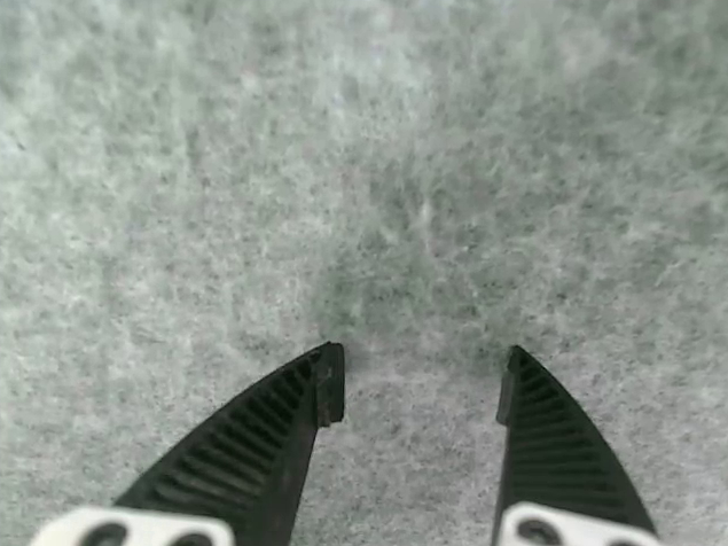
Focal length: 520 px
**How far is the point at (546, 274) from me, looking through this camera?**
11.3 cm.

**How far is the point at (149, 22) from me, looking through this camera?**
9.5 cm.

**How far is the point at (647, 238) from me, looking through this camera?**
10.8 cm.

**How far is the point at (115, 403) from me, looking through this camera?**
13.5 cm.

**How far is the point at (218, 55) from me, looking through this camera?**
9.7 cm.

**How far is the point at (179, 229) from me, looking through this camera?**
11.3 cm.

